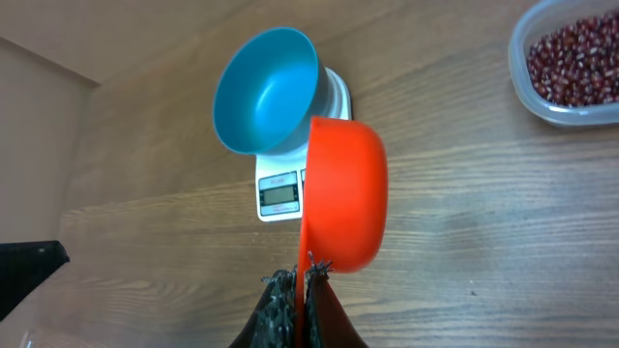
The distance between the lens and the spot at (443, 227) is 0.333 m.
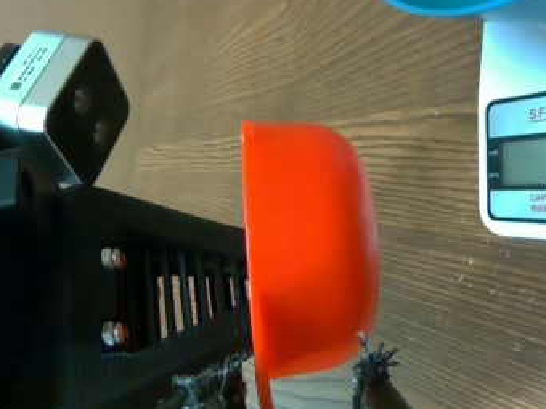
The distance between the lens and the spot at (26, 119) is 0.159 m.
